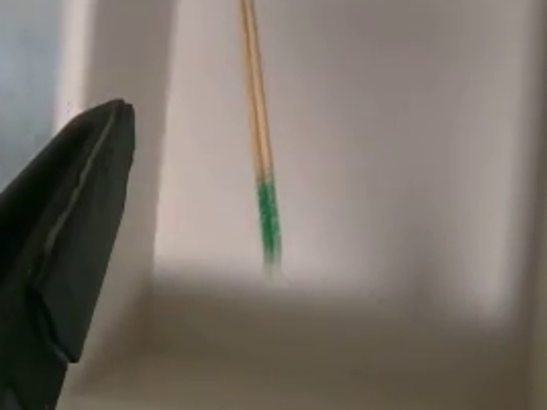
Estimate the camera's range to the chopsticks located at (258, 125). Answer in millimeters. 576mm from the camera.
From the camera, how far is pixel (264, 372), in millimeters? Approximately 594mm.
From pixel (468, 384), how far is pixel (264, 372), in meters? That's roughly 0.172m.
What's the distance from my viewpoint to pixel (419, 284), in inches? 21.9in or so.
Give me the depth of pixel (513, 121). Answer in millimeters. Around 527mm.
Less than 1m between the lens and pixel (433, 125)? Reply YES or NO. YES
